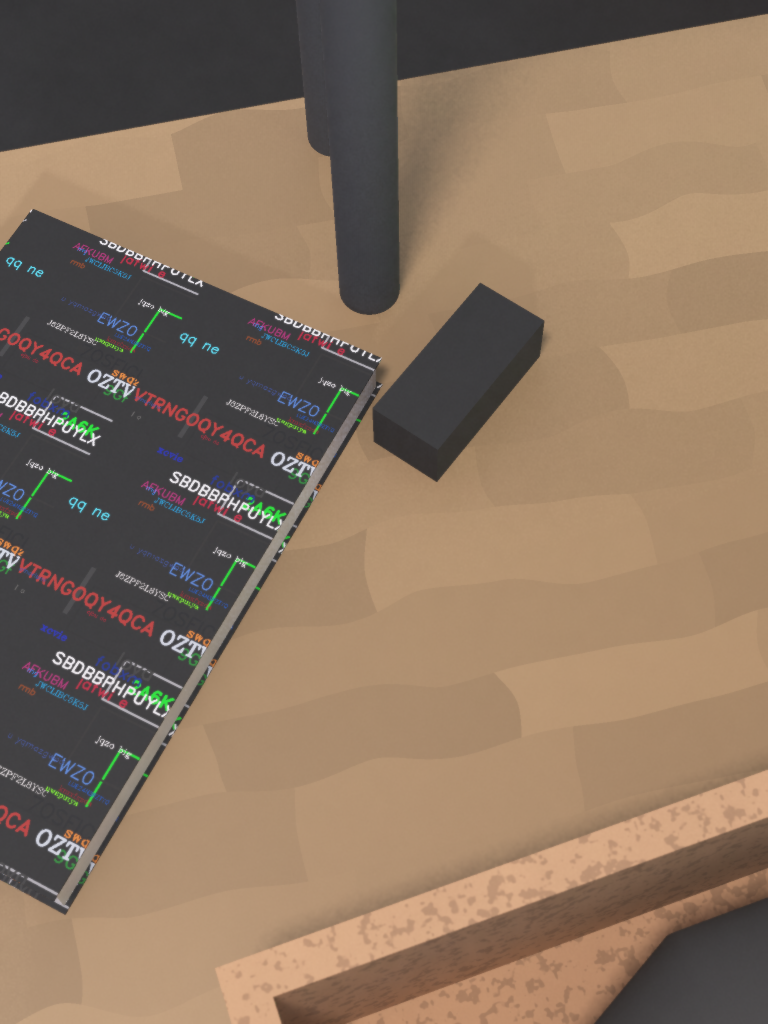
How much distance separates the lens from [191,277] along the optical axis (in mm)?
563

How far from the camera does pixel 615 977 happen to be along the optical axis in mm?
467

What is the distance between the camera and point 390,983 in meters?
0.433

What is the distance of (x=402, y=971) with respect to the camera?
16.71 inches

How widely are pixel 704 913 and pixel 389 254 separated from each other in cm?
23.8

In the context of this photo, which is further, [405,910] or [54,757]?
[54,757]

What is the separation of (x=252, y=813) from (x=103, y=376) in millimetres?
157

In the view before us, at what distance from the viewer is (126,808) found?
49.4cm

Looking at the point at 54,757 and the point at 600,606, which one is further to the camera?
the point at 600,606

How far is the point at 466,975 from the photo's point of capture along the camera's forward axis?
1.517 feet

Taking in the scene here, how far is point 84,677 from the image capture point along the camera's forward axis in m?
0.496

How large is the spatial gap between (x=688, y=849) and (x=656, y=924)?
6.8 centimetres

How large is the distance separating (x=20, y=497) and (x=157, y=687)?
0.082m

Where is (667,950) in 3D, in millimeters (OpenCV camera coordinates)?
(72, 112, 411)

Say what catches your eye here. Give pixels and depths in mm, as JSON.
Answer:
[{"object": "book", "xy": [135, 517], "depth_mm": 521}]

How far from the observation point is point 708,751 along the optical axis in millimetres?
501

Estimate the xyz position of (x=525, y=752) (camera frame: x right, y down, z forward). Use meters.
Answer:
(0.044, 0.075, 0.501)

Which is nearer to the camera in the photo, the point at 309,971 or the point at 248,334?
the point at 309,971
